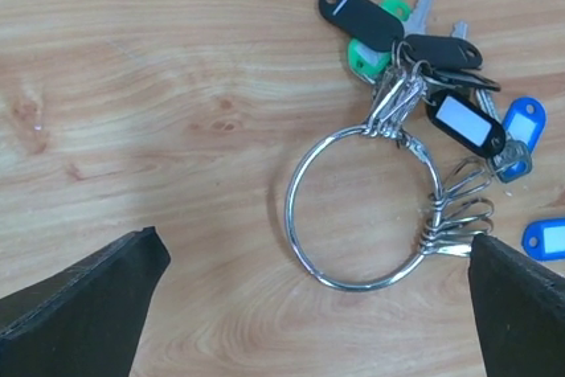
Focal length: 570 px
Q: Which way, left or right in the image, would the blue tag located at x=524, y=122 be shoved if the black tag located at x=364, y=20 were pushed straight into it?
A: right
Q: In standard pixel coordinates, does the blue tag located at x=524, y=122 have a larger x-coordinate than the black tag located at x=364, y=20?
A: yes
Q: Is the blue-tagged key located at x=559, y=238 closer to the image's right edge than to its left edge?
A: yes
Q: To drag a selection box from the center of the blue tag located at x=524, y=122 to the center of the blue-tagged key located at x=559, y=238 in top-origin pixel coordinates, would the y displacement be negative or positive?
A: positive
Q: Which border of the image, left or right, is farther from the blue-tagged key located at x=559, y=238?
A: left
